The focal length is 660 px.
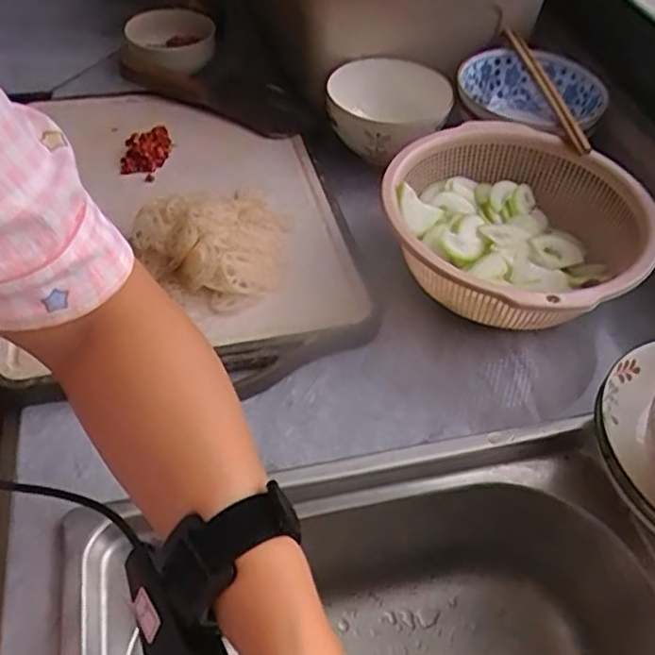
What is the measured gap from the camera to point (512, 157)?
23.88 inches

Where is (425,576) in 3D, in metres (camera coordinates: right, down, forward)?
(0.080, 0.203, 0.544)

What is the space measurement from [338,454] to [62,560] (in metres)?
0.191

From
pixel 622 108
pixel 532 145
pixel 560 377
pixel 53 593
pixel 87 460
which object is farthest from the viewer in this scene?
pixel 622 108

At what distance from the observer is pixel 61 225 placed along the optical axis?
271mm

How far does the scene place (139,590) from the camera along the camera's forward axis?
12.63 inches

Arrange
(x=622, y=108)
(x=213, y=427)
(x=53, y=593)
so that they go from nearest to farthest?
(x=213, y=427) < (x=53, y=593) < (x=622, y=108)

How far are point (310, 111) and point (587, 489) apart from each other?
49.0 centimetres

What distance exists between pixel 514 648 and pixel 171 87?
2.147ft

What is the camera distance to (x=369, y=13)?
2.159 ft

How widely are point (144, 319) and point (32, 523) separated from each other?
193 millimetres

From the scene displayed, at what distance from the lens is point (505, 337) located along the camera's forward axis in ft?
1.810

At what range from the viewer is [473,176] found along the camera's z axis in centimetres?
61.5

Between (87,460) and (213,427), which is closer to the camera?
(213,427)

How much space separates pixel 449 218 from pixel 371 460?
23.2 cm

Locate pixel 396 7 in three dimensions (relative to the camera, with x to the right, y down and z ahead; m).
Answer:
(0.072, -0.334, 0.693)

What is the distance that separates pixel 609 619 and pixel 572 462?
149 mm

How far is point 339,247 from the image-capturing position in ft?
1.966

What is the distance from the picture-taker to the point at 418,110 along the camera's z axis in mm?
676

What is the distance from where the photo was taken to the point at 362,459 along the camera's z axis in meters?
0.464

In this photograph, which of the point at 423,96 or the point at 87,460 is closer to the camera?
the point at 87,460

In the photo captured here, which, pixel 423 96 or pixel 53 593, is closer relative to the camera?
pixel 53 593

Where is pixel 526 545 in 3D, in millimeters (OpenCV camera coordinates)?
(160, 176, 535)
